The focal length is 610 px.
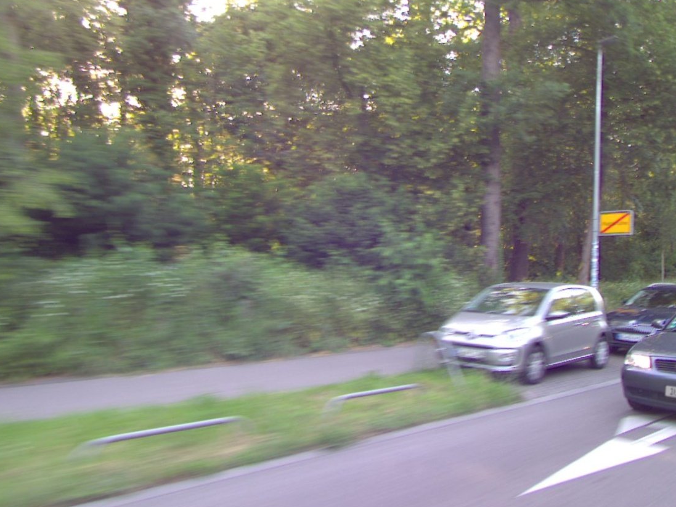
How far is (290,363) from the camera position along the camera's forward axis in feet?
32.3

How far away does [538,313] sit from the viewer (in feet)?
30.5

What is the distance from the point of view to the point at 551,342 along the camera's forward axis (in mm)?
9358

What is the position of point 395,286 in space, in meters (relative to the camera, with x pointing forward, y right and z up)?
(13.28, 1.25, -0.69)

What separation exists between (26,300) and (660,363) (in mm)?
8473

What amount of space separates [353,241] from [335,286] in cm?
236

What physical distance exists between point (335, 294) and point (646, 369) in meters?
6.37

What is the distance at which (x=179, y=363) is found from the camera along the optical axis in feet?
30.5

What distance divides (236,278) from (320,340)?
1952 millimetres

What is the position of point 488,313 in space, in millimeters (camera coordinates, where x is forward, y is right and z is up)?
(9604, 2363, -917)

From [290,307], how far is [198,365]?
2275mm

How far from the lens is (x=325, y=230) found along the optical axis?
1416 cm

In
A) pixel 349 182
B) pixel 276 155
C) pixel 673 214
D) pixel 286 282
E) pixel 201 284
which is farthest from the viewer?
pixel 673 214

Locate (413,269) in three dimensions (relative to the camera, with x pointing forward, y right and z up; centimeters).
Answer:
(1324, 163, -34)

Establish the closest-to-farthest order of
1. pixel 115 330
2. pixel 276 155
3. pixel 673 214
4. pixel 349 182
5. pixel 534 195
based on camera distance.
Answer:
pixel 115 330 < pixel 349 182 < pixel 534 195 < pixel 276 155 < pixel 673 214

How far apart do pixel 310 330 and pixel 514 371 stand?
3921 mm

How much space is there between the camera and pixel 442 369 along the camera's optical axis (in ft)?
29.2

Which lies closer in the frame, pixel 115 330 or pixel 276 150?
pixel 115 330

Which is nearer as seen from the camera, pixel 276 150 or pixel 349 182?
pixel 349 182

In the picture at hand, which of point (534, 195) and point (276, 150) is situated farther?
point (276, 150)

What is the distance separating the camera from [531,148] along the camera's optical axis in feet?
70.2

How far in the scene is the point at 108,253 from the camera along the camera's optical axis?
11.3m

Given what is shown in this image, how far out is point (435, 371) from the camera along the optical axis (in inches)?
351
